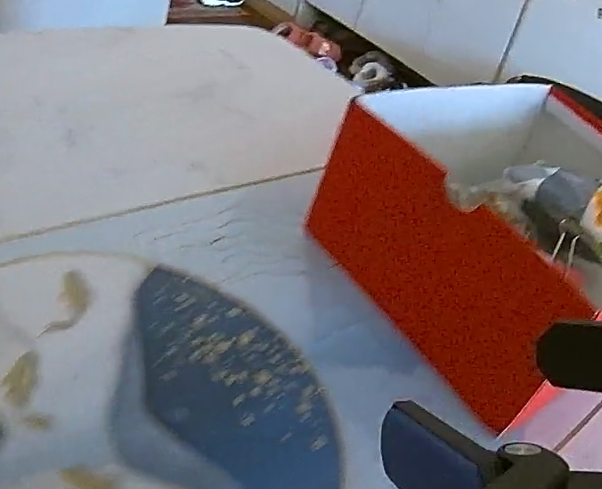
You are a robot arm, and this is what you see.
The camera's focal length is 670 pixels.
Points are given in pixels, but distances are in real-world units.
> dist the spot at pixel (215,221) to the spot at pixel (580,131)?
~1 ft
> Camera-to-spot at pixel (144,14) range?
The spot at pixel (144,14) sits about 5 ft away.
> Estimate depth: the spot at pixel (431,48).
Maybe 8 ft.
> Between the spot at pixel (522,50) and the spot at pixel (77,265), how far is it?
Roughly 7 ft in a straight line.
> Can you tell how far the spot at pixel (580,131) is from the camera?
2 ft.
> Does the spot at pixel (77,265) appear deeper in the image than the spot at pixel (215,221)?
No
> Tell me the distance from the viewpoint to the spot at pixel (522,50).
Roughly 7 ft.
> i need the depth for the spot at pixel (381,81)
The camera is 8 ft from the spot at pixel (381,81).
